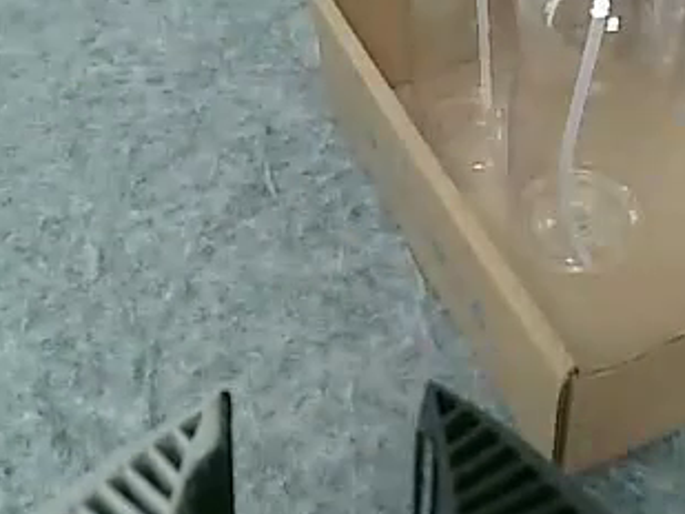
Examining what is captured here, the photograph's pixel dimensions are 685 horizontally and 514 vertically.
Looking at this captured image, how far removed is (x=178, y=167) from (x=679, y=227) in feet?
0.58

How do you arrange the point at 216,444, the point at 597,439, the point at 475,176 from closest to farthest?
the point at 216,444 → the point at 597,439 → the point at 475,176

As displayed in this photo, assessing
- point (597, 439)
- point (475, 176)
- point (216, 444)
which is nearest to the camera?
point (216, 444)

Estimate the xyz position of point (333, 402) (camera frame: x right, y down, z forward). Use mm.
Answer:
(-3, 42, 290)

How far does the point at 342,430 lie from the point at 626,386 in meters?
0.08

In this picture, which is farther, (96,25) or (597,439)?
(96,25)

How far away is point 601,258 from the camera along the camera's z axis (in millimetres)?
320

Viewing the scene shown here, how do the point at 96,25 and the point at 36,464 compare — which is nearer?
the point at 36,464

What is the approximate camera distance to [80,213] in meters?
0.36

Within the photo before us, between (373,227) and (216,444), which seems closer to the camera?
(216,444)

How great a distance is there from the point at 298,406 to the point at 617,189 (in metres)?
0.13

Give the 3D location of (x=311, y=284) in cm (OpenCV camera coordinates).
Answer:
(-1.0, 0.9, 32.1)

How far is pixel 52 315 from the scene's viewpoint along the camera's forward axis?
33.2cm

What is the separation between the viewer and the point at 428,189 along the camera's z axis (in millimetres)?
276

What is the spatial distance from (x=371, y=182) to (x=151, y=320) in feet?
0.29

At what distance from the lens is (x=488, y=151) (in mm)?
347

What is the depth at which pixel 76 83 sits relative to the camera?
40.9 cm

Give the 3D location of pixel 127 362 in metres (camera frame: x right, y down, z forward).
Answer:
(-0.067, 0.033, 0.313)

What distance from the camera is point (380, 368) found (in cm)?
29.6

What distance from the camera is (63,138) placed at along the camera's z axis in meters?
0.39

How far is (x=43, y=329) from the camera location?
0.33 meters

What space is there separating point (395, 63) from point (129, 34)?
12.3cm

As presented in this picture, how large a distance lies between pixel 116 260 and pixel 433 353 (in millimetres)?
119
